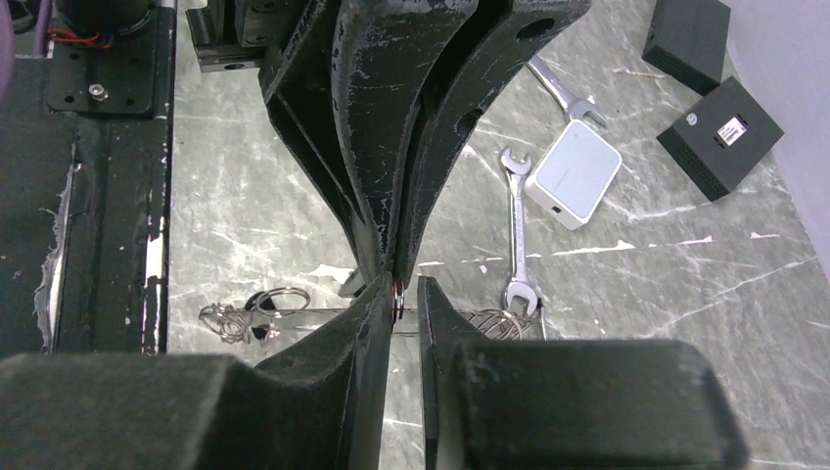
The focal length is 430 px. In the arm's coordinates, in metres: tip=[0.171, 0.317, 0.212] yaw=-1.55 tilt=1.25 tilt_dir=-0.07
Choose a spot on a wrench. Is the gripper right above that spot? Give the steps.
Wrench: at (517, 168)
Spot straight below the gripper: (347, 346)
Error right in the picture: about 0.158 m
Error up in the picture: about 0.180 m
Picture right, in the arm's axes = (cos(yaw), sin(yaw)) = (cos(-1.55), sin(-1.55)) = (0.021, -1.000)
Picture up, in the arm's axes = (-sin(yaw), cos(yaw)) = (1.000, 0.021)
Move = error right * picture right + error up * picture up = 0.158 * (0.021, -1.000) + 0.180 * (1.000, 0.021) = (0.183, -0.154) m
Goal = tip + move = (0.171, 0.317) + (0.183, -0.154) = (0.354, 0.163) m
Length of the move = sqrt(0.183^2 + (-0.154)^2) = 0.239 m
Lined up (within 0.02 m)? 0.239 >= 0.02, so no
